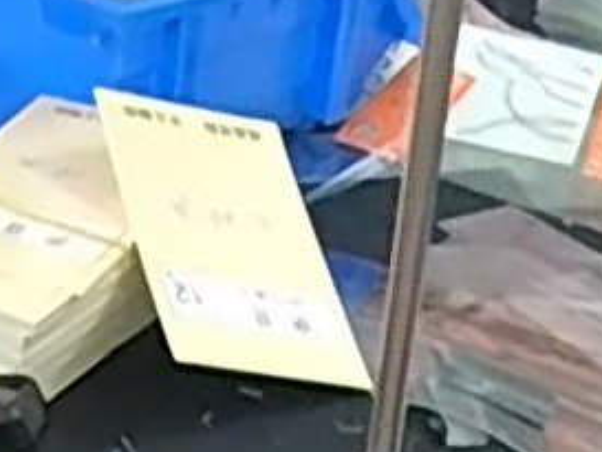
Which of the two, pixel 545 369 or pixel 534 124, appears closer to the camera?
pixel 545 369

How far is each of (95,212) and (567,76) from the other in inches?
10.42

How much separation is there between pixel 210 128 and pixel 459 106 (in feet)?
0.55

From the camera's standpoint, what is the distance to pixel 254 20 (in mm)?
533

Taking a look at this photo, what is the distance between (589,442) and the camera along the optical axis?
0.43m

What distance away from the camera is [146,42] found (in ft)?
1.61

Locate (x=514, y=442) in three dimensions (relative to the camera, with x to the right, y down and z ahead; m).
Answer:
(0.061, 0.062, 0.426)

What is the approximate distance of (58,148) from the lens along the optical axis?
47.4 centimetres

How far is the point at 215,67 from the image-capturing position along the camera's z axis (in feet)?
1.73

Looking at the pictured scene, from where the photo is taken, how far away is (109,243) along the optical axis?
1.388 ft

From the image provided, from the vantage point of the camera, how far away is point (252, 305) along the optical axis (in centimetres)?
43.3

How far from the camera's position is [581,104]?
2.042 feet

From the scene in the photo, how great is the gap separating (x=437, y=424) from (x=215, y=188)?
0.10 m

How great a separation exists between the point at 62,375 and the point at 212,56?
152 millimetres

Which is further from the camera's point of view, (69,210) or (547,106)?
(547,106)

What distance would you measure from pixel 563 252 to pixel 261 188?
118 millimetres

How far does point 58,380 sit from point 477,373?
124 mm

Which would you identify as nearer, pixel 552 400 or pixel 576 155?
pixel 552 400

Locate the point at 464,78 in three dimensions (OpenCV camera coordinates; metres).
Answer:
(0.068, -0.062, 0.626)

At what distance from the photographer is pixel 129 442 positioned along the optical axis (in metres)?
0.40

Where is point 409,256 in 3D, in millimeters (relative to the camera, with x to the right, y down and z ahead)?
(19, 5, 258)
